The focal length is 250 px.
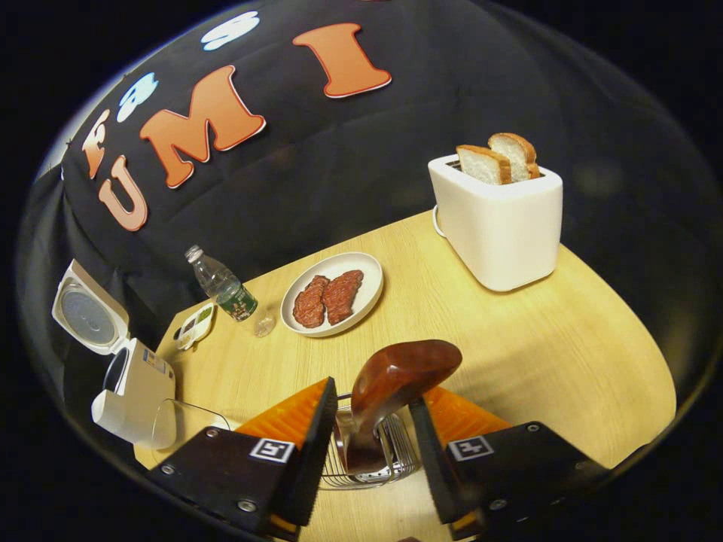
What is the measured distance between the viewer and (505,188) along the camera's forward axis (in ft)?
0.712

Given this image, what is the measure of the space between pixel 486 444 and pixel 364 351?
0.281m

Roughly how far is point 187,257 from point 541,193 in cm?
51.2

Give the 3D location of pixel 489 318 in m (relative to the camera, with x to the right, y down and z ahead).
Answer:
(0.172, 0.071, 0.289)

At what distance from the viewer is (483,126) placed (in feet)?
1.563

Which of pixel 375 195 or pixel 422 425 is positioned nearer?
pixel 422 425

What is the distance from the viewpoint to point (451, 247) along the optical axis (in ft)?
1.465

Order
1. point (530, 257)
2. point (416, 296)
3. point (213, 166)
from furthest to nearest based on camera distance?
point (213, 166)
point (416, 296)
point (530, 257)

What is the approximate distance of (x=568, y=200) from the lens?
493mm

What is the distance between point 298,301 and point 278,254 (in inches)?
13.09

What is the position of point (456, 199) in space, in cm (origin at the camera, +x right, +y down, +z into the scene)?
(13.0, -11.2, 30.5)

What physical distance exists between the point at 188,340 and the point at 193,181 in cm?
51.3

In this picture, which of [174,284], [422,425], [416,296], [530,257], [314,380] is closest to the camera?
[422,425]

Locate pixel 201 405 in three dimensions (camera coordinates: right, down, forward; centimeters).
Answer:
(-32.7, 30.3, 33.8)

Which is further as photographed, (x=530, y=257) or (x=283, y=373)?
(x=283, y=373)

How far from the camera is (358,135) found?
1.680ft

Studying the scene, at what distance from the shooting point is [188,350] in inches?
20.48

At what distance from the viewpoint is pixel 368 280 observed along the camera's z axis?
440 mm

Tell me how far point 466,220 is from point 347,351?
0.268 metres

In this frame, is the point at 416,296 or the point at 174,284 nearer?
the point at 416,296

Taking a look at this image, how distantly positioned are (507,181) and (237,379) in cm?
55.0

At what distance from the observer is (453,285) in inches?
14.36

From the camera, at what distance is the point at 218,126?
17.36 inches
